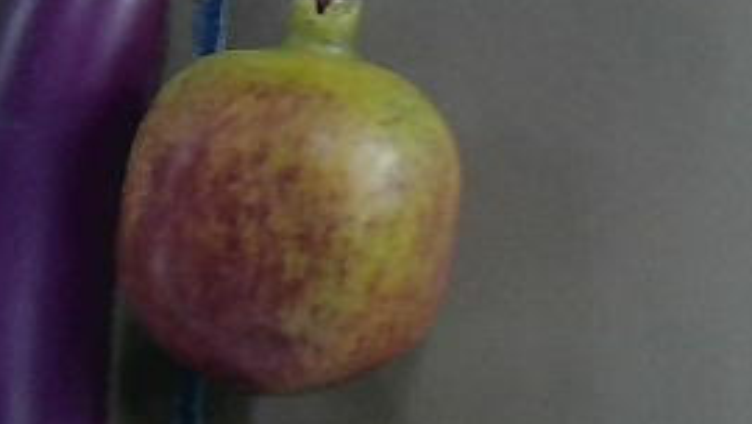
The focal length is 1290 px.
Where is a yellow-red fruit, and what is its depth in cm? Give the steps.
Pixel: (291, 193)
Opposite edges: (135, 313), (438, 116)
Size in the image = sqrt((438 - 135)^2 + (313 - 116)^2) = 361 px
Actual size ≈ 7.5 cm
Distance = focal length * actual size / size in the image = 1290 * 7.5 / 361 = 26.8 cm
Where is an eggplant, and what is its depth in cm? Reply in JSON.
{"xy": [68, 54], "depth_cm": 29.8}
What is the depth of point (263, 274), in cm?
25.5
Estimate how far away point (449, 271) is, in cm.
29.5
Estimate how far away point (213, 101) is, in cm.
26.2
